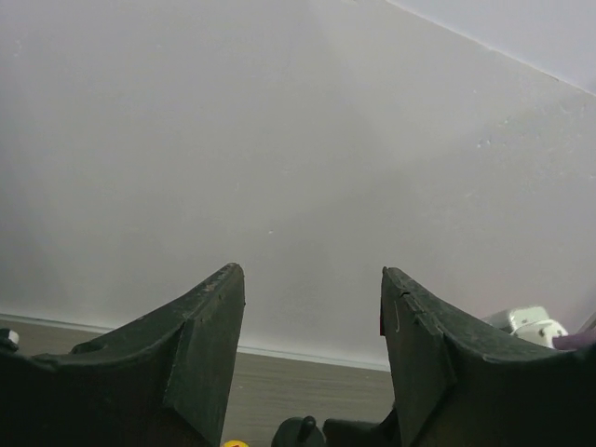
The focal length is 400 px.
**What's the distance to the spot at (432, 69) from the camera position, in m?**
0.528 meters

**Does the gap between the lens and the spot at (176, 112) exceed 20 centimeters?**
Yes

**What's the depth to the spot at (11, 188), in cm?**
54.9 centimeters

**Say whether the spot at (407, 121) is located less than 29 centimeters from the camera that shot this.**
No

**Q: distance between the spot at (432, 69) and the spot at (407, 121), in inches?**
2.9 inches

